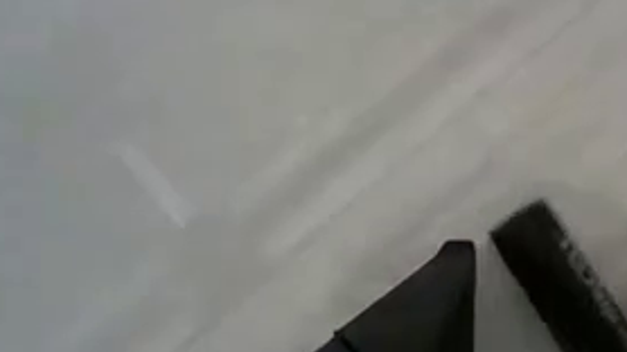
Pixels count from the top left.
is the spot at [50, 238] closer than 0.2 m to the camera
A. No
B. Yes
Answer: B.
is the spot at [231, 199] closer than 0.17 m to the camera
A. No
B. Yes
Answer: B.
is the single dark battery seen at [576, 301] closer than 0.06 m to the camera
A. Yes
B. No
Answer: B.
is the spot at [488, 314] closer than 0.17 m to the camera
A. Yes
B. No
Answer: A.
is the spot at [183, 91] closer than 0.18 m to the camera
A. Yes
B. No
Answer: A.
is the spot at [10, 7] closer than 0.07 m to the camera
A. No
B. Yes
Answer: A.
